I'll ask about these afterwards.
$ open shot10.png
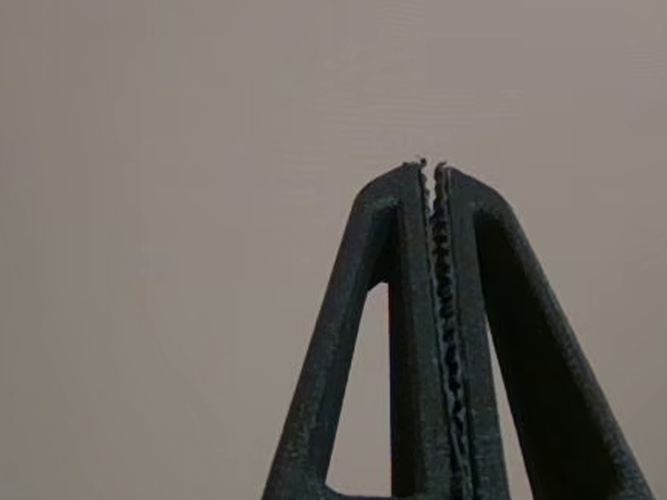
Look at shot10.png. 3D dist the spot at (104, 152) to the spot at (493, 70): 8.3 inches
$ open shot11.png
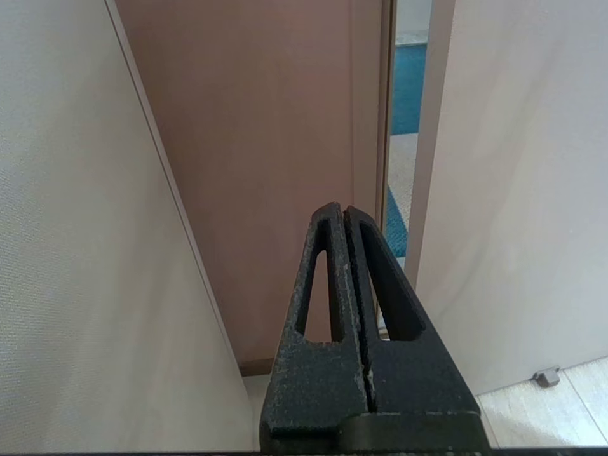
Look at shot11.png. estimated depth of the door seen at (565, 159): 19.0 inches
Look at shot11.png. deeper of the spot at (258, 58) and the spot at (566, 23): the spot at (258, 58)
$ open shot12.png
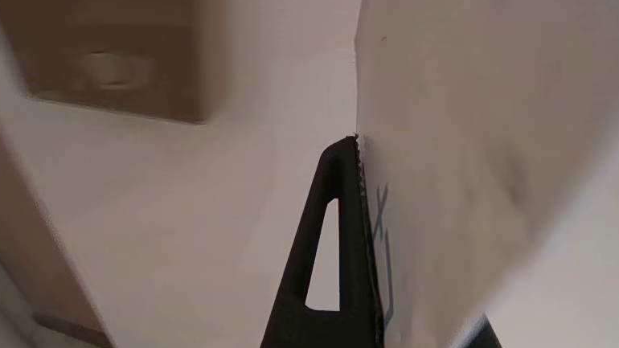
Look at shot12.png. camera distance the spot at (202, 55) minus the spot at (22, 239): -21.9 inches
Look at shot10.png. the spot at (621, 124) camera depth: 22.0 inches
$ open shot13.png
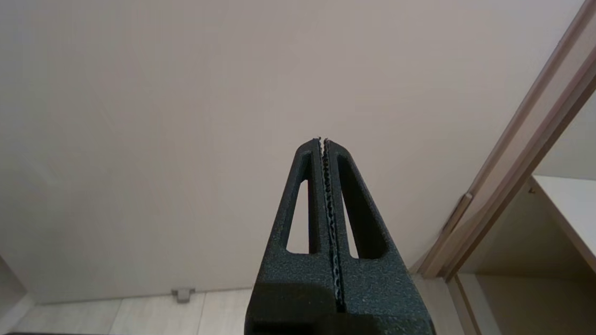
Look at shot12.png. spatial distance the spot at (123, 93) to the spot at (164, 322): 8.9 inches
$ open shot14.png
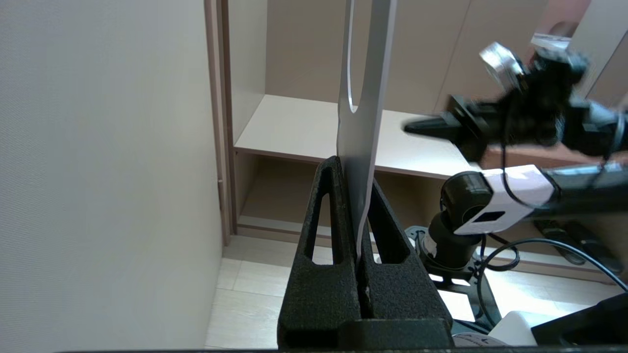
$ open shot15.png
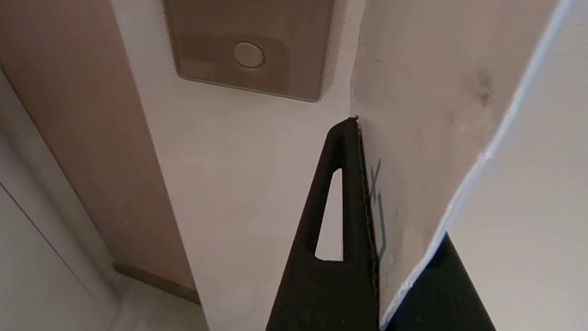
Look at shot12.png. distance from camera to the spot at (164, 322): 14.4 inches
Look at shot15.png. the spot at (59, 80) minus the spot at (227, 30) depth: 14.1 inches
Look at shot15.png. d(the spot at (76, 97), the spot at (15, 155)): 4.8 inches
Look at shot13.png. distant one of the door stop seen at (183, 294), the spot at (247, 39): the door stop seen at (183, 294)
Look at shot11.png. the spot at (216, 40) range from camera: 19.8 inches
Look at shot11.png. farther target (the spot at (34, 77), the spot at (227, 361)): the spot at (227, 361)
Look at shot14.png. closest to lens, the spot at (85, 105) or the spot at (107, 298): the spot at (85, 105)
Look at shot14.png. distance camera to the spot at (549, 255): 53.7 inches
